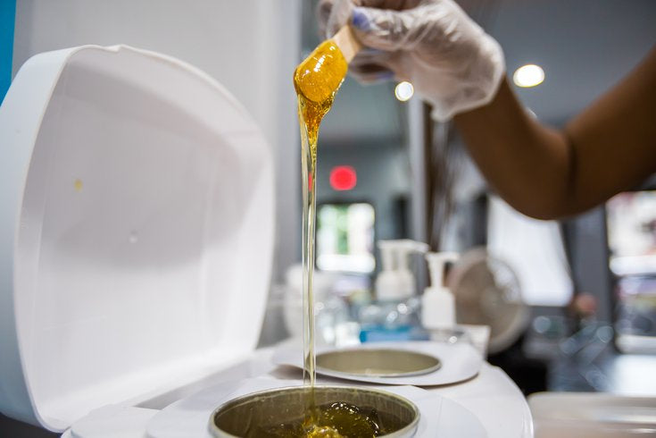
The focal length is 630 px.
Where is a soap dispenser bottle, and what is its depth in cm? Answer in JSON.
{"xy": [393, 296], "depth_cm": 111.2}
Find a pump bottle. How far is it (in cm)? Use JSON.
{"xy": [438, 294], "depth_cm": 102.5}
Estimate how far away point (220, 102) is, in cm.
81.2
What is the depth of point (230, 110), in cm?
82.7
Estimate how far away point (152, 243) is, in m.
0.801
